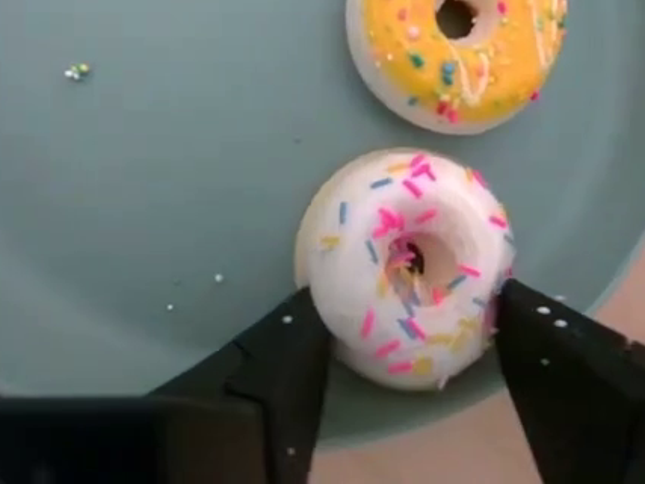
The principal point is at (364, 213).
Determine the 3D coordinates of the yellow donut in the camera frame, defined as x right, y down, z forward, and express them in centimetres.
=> (1.9, -2.7, 10.1)
